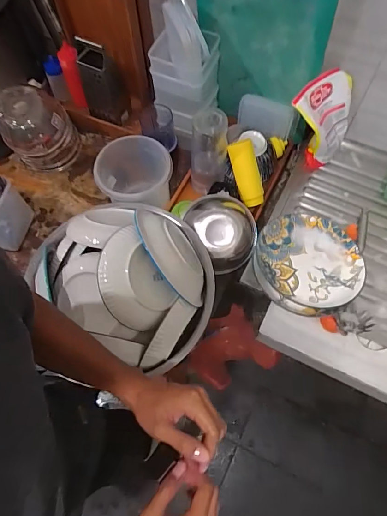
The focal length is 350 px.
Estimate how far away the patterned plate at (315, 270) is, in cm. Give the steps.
Endpoints: (252, 263), (364, 263)
Physical size ≈ 23.7 cm
Size in the image = 364 − 252 = 112 px
Distance = focal length × physical size / size in the image = 350 × 23.7 / 112 = 74.1 cm
